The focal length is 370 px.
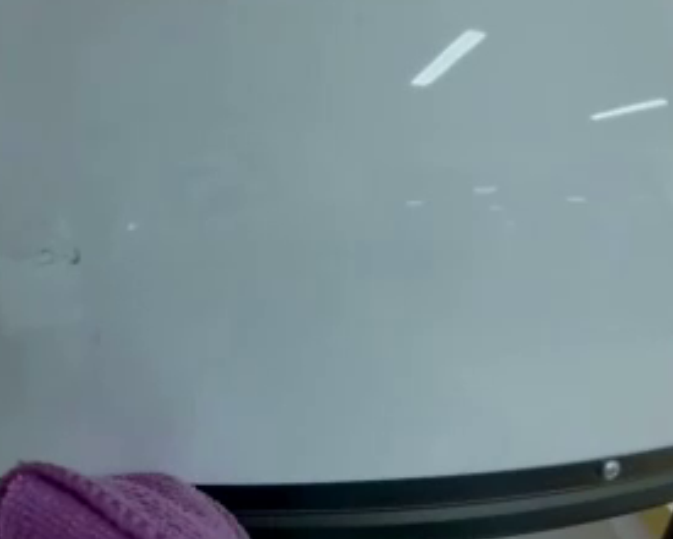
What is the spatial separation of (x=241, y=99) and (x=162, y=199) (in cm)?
10.3

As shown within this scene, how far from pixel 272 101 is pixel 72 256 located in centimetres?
21.2

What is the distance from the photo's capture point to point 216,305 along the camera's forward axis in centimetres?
27.8

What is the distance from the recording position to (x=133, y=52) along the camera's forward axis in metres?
0.293

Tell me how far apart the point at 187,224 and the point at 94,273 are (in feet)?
0.304

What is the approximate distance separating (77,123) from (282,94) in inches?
7.17

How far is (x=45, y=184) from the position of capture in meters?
0.276

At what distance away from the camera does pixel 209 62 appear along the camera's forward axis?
0.299 meters

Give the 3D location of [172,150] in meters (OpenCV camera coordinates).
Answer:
(-0.127, -0.103, 0.289)

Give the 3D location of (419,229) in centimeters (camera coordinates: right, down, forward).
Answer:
(6.4, -3.2, 30.0)

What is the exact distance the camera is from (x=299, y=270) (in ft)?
0.942

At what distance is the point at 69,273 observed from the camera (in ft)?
0.884

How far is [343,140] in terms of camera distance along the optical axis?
30.1 cm

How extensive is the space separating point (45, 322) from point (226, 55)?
282mm

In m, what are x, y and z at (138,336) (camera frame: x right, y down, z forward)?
(-0.161, 0.049, 0.269)

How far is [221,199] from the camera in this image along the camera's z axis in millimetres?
288

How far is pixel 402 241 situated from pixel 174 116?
0.208 meters

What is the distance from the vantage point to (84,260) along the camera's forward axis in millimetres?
272
